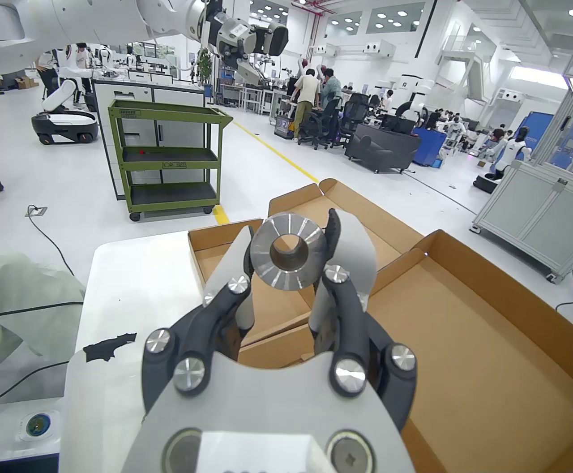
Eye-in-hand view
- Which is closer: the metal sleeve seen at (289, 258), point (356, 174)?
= metal sleeve seen at (289, 258)
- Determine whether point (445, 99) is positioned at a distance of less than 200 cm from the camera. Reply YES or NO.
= NO.
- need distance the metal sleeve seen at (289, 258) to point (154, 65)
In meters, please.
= 5.755
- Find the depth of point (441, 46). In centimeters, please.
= 403.6
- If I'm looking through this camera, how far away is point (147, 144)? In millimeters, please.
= 1465
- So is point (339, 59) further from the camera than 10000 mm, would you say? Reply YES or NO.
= NO.
